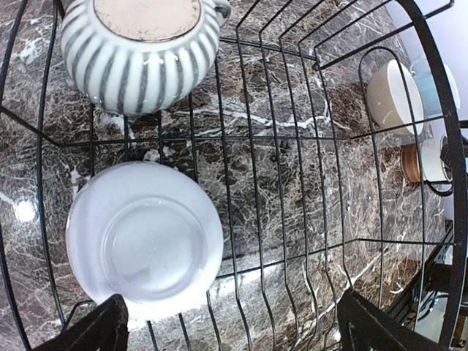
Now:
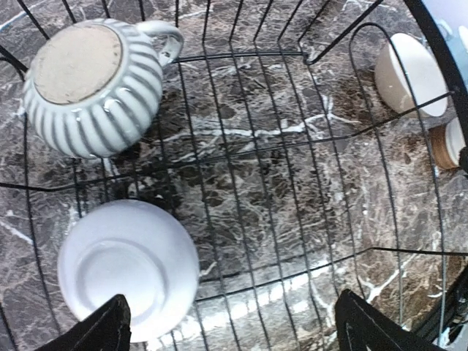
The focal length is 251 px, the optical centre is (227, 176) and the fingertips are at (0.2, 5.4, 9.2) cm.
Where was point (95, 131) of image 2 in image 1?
[159, 78]
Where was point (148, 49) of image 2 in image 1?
[215, 15]
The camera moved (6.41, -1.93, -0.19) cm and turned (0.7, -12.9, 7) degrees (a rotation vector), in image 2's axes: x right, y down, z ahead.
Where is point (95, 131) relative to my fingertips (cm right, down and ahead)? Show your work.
Match in image 1: (159, 78)
Lens distortion: too large to triangulate
Estimated depth ≈ 12.7 cm
Right of the camera ≈ -7.5 cm
Down from the camera ≈ -2.6 cm
Offset = (right, down, depth) - fingertips = (-7.5, -2.6, 12.7) - (0.2, 5.4, 9.2) = (-7.7, -8.0, 3.5) cm
If I closed now, would that point be between the fingertips? no
